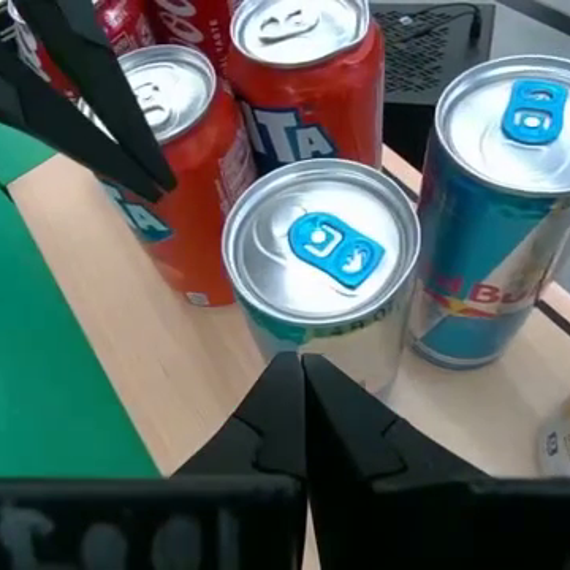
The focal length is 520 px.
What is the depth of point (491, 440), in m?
0.227
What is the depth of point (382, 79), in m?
0.212
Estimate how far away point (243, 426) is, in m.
0.072
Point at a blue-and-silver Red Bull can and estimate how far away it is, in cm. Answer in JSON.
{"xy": [526, 206], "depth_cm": 13.6}
